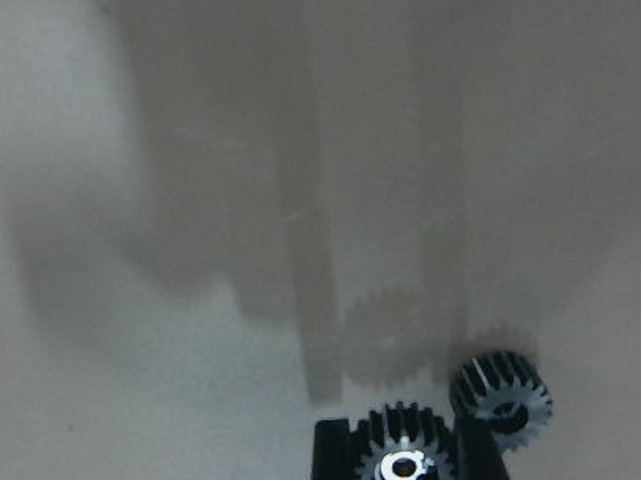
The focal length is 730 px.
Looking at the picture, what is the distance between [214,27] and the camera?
0.131m

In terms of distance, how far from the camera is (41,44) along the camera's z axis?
0.128 meters

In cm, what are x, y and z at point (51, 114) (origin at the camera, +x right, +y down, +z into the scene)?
(-4.9, -2.3, 13.4)

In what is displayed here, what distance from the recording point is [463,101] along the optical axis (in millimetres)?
143

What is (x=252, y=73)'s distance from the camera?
13.5 centimetres

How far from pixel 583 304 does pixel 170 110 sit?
10.3cm

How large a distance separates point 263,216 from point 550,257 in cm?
6.5

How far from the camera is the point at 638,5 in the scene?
13.8cm

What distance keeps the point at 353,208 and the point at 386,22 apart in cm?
3.8

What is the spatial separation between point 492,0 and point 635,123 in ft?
0.139

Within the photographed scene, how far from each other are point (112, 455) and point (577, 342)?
0.366 feet

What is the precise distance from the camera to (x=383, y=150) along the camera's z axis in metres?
0.145

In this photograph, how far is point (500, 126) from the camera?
14.6cm

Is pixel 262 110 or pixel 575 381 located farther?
pixel 575 381

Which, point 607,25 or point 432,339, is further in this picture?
point 432,339

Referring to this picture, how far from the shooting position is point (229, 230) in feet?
0.489

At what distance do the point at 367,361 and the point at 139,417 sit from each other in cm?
5.3

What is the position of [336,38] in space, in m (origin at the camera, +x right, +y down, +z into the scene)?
(0.003, -0.038, 0.134)

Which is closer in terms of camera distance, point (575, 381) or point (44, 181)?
point (44, 181)

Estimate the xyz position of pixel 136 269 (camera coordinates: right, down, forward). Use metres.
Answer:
(-0.037, 0.006, 0.150)

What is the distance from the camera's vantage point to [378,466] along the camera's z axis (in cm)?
14.2
